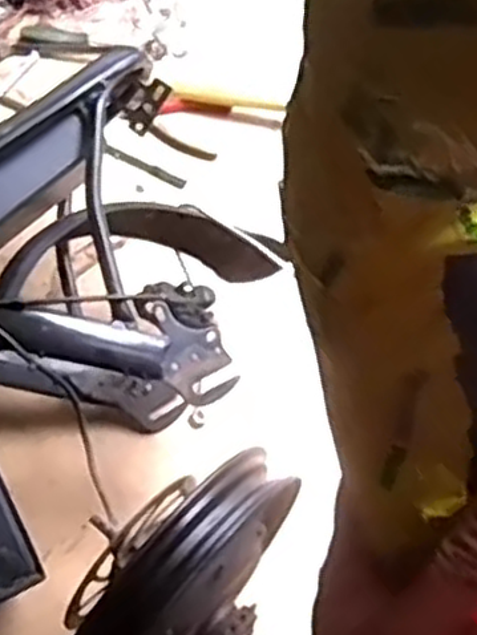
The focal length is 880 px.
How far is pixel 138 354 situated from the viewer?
782 mm

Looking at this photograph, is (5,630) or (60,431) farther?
(60,431)

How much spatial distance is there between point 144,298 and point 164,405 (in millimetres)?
173

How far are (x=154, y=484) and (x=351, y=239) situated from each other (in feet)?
2.190

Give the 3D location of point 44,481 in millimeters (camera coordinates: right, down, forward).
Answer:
(-199, 168, 893)

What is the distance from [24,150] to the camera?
82.7cm

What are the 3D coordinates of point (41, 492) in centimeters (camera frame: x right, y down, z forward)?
(-20.0, 17.8, 88.9)

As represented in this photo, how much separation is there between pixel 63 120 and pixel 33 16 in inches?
19.28

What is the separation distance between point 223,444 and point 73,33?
665mm

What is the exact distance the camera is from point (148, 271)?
0.987m

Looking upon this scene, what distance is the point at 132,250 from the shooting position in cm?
99.9

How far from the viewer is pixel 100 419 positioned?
2.988 feet

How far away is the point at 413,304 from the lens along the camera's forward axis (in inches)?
10.96

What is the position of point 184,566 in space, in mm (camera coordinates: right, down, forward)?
(-39, 175, 621)

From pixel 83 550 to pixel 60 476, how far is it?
0.079m

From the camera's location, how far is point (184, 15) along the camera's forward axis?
130.0cm

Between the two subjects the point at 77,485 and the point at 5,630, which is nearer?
the point at 5,630

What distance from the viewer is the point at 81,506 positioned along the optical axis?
89.5 cm

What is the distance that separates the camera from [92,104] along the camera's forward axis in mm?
854

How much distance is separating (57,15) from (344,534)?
108.9cm
